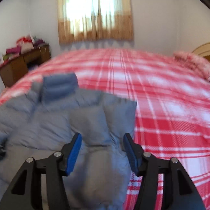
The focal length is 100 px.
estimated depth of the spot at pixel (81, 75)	405 mm.
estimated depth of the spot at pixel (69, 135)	151 mm.
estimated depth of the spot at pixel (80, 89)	269 mm.
